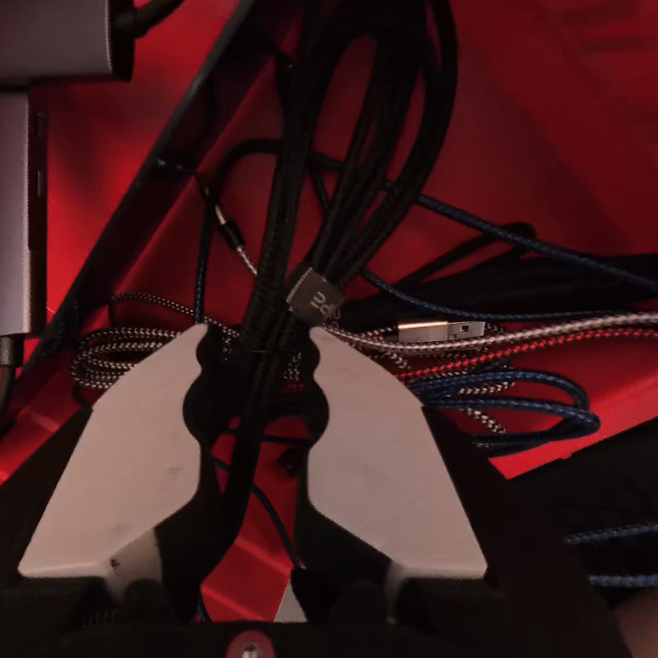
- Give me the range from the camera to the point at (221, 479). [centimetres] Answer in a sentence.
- In this image, the depth of the point at (221, 479) is roughly 17 centimetres.
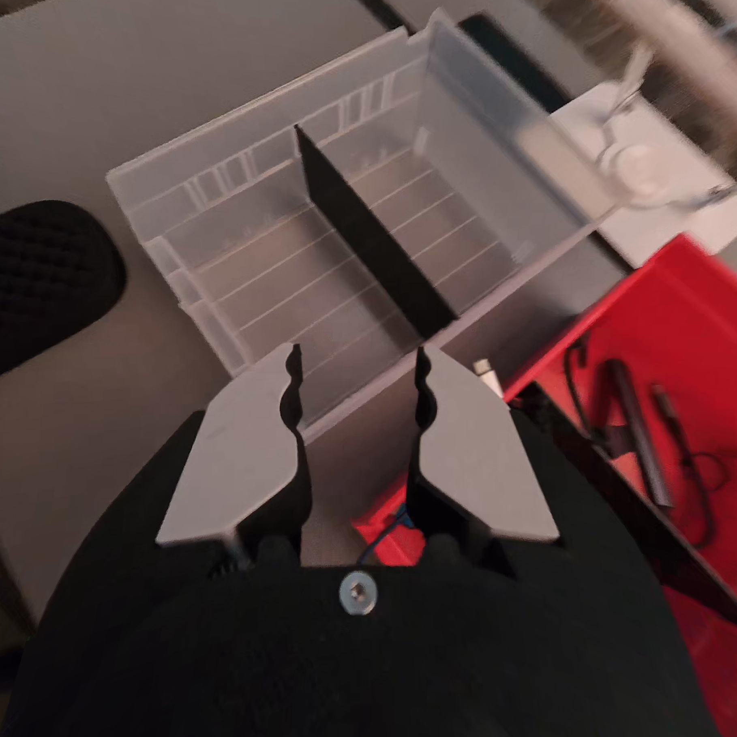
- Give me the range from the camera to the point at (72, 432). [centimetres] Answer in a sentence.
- In this image, the depth of the point at (72, 432) is roughly 26 centimetres.
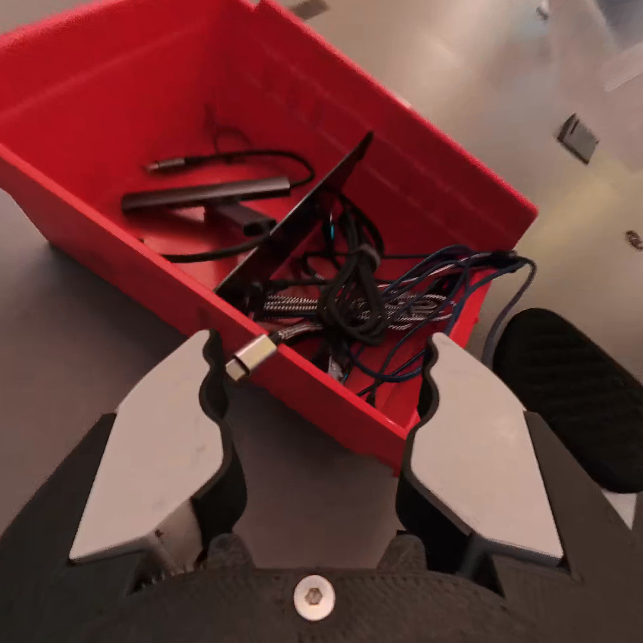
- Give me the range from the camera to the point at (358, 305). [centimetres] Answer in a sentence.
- In this image, the depth of the point at (358, 305) is roughly 23 centimetres.
